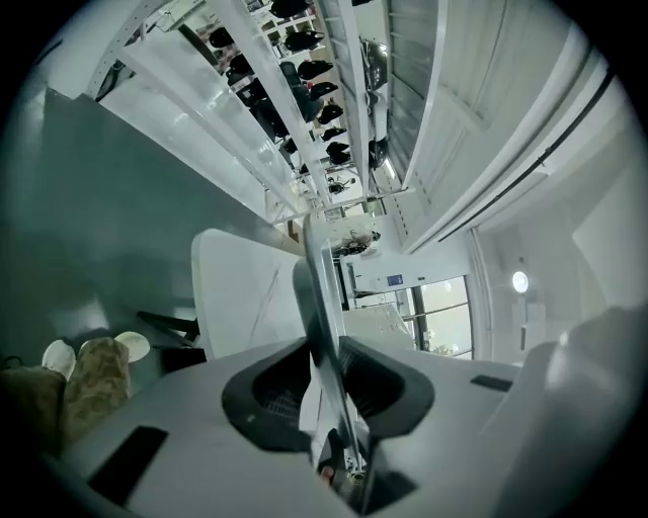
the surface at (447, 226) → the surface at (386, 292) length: 2.68 m.
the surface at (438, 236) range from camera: 2.67 m.
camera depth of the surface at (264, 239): 1.63 m.
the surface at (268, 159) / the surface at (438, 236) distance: 3.26 m.
